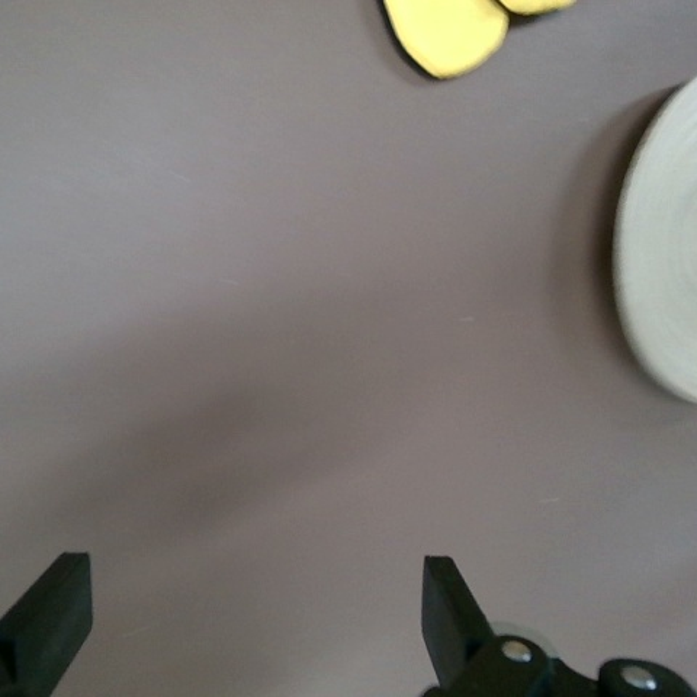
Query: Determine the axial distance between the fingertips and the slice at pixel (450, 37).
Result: ~253mm
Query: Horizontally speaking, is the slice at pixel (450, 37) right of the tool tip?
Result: yep
